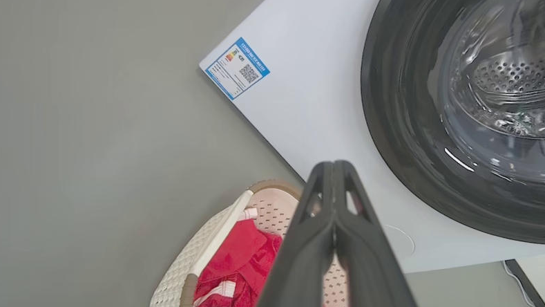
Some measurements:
[request] what's the real distance pixel (208, 215) to pixel (111, 28)
[reply] 27.6 cm
[request] Looking at this photo, what's the depth of pixel (111, 28)?
[reply] 48.1 cm
[request] Pixel (253, 216) is how far from the camera?
[reply] 44.8 cm
[request] How much is the distance from pixel (7, 83) to pixel (295, 119)?
[reply] 31.9 cm
[request] Tell me the depth offset from pixel (7, 83) to pixel (295, 119).
[reply] 11.0 cm
[request] Check if pixel (208, 215) is closer to camera than pixel (87, 157).
[reply] Nope
[request] So how far is pixel (87, 157) from pixel (273, 132)?
[reply] 23.6 cm
[request] From where this photo was taken, how far away is pixel (273, 132)?
[reply] 52.8 cm
